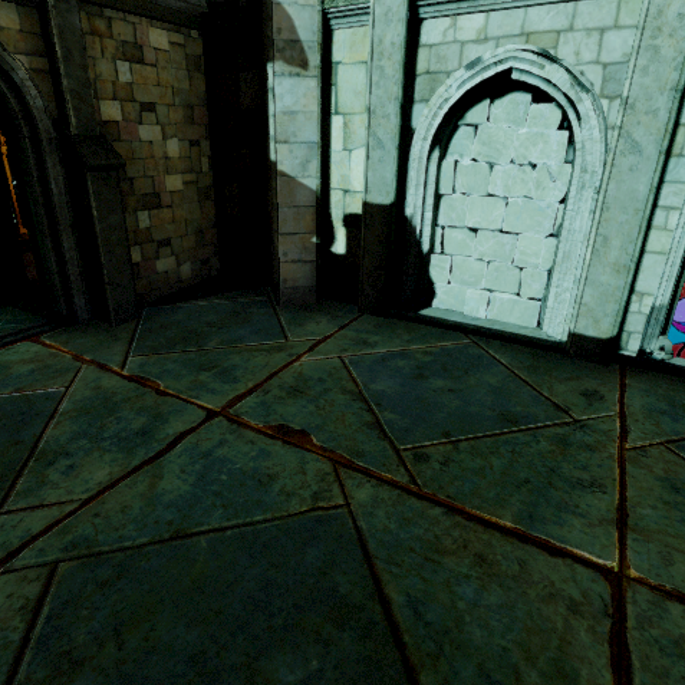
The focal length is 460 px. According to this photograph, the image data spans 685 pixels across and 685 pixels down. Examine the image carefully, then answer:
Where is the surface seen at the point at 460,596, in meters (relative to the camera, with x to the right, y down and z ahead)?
(0.82, 1.79, 3.43)

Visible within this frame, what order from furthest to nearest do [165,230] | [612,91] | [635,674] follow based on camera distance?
1. [165,230]
2. [612,91]
3. [635,674]

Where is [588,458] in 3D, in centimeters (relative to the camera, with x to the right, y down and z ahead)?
(248, 116, 489)

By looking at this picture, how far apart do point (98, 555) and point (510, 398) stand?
4.72m

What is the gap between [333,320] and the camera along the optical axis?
8.08 meters

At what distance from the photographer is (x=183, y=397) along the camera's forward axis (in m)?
5.67

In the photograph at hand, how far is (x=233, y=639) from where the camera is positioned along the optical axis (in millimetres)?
3060

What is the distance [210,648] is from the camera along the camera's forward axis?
300cm

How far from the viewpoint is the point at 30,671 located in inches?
111

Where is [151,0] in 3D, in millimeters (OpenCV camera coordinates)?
(-3142, -5621, 7068)

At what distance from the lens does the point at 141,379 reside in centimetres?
602

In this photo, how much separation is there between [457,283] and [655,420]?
3.60 metres

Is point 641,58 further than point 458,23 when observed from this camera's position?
No

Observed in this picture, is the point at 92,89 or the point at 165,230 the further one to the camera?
the point at 165,230

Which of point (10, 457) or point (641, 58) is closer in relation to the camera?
point (10, 457)

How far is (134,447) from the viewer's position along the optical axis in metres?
4.76

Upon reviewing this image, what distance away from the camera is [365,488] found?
14.3 feet

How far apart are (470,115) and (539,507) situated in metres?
5.68

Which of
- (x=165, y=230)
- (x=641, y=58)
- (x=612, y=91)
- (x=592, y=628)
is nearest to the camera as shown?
(x=592, y=628)

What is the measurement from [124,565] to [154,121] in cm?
718

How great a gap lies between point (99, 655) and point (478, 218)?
7.16m

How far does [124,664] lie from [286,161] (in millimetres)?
7005

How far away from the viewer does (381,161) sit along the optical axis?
7.25m
